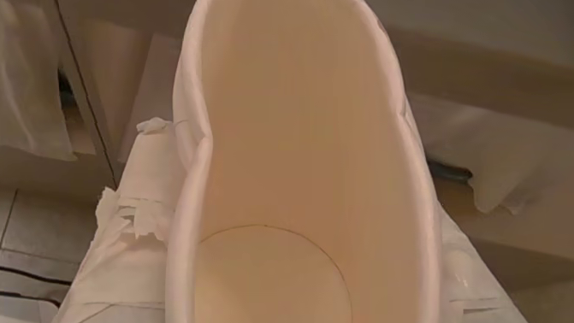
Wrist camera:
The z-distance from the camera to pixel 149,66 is 86 centimetres.
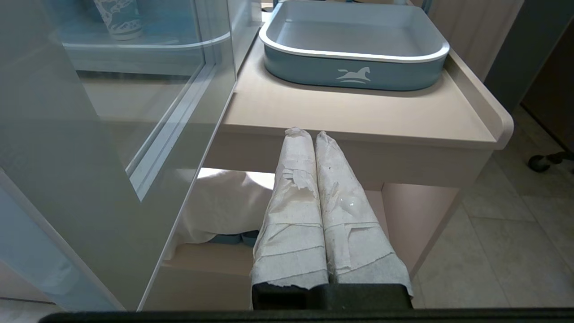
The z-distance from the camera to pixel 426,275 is 119 centimetres.
